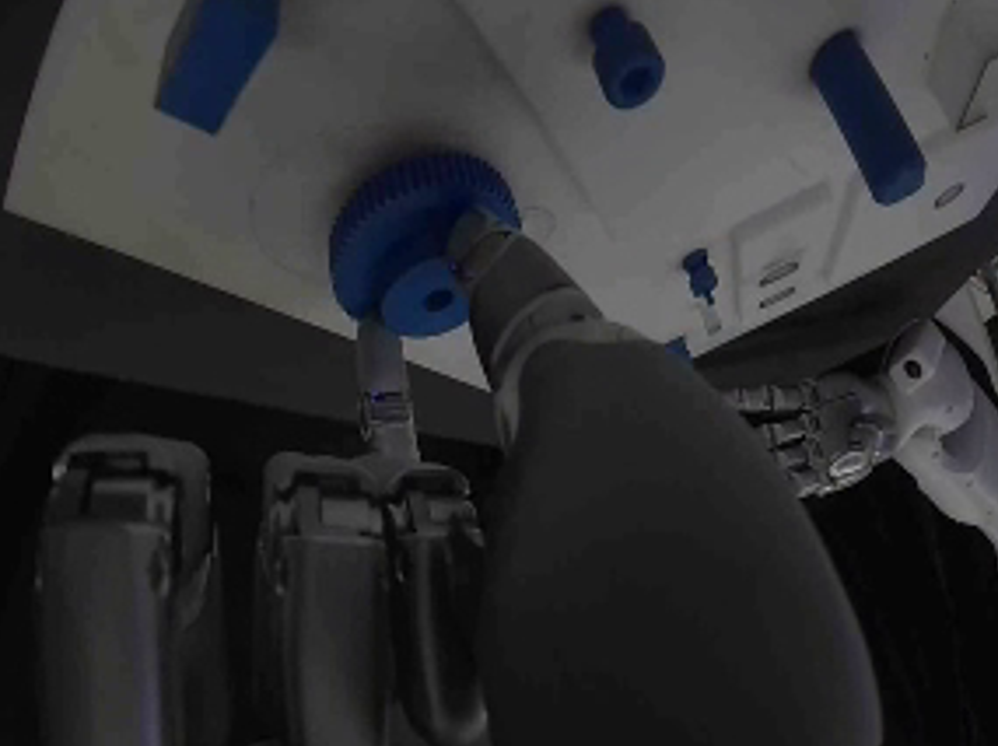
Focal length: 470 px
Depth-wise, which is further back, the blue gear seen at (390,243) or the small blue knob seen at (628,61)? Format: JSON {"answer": "blue gear"}
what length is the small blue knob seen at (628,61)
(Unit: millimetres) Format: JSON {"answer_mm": 19}
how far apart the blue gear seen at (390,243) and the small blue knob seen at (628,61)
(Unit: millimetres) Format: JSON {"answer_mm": 78}
